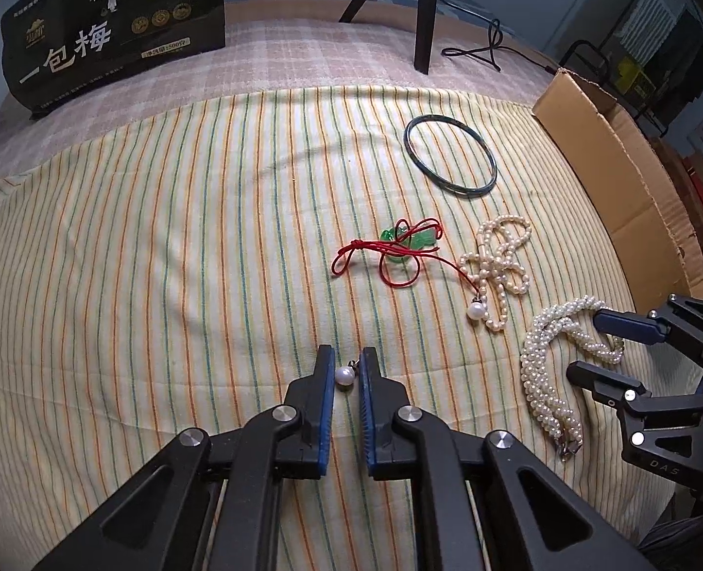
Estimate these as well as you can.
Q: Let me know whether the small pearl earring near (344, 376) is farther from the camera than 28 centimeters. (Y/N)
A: N
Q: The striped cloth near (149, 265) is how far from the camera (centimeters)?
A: 12 centimeters
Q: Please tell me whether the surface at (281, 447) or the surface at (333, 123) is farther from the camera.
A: the surface at (333, 123)
